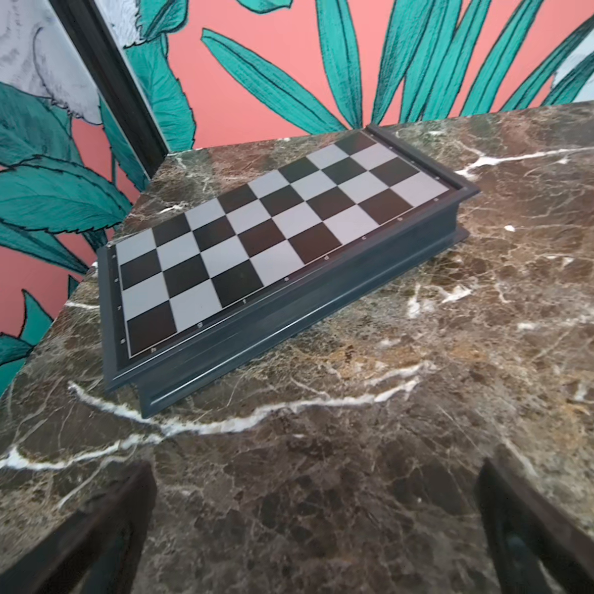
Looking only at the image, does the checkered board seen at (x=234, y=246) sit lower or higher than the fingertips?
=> Higher
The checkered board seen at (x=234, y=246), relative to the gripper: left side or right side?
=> Left
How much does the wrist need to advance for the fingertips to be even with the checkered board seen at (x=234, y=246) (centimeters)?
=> 16.1 centimeters
